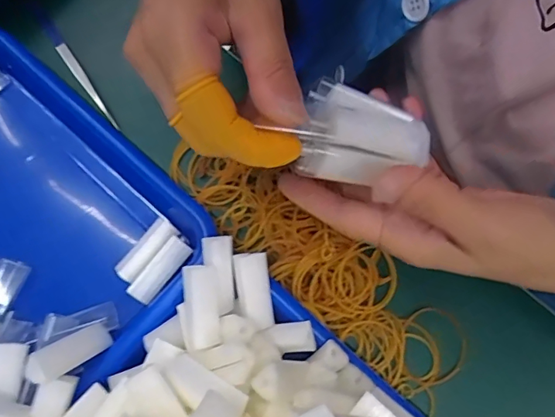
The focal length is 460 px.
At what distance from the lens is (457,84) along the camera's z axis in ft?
1.005

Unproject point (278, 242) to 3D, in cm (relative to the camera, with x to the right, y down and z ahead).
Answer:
(0.1, 2.3, 30.5)

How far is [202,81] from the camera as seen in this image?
7.12 inches

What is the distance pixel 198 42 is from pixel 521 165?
224mm

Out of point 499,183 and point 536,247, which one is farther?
point 499,183

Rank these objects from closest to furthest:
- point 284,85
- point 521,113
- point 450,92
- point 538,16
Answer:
point 284,85
point 538,16
point 521,113
point 450,92

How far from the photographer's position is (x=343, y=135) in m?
0.221

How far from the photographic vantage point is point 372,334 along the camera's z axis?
30.5 centimetres

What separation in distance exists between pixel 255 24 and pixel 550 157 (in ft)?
0.638

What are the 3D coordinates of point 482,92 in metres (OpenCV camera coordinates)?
(0.130, -0.073, 0.293)

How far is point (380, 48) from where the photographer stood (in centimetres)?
33.8

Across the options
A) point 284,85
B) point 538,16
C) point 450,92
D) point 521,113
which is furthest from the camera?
point 450,92

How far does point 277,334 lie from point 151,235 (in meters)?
0.104

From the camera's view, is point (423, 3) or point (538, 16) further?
point (423, 3)

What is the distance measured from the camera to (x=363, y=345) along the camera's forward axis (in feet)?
0.988

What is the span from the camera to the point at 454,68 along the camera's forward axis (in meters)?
0.301

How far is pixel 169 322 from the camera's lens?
0.920ft

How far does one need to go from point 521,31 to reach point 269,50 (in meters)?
0.159

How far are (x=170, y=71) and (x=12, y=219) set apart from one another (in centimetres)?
24.3

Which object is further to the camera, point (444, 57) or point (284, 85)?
point (444, 57)

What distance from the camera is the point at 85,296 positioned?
363mm

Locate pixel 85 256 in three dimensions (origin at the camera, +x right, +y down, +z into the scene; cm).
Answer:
(-15.6, 3.9, 37.4)

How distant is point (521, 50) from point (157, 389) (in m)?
0.269
